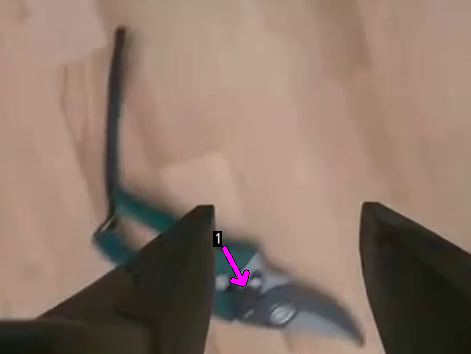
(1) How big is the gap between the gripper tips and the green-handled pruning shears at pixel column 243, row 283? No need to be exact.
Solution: 169 mm.
